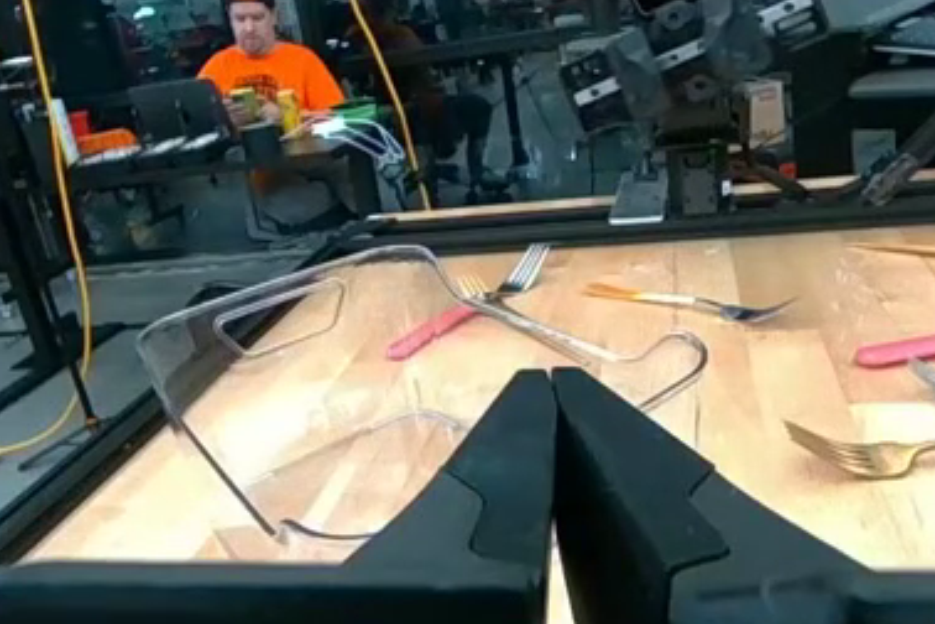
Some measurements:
For the next grasp on the gold fork near (871,459), shift left or shift right? Reply in plain English.
I'm going with right.
If the hand keeps moving straight where it points, how far until the fingertips are level with the gold fork near (871,459)? Reply in plain English.
9.3 inches or so.
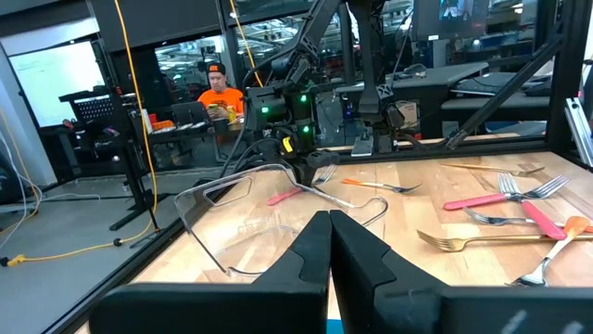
For the next grasp on the gold fork near (451,245), shift left or shift right? Reply in plain English.
I'm going with right.
If the hand keeps moving straight where it points, how far until the fingertips are level with the gold fork near (451,245)? Reply in plain English.
9.2 inches or so.
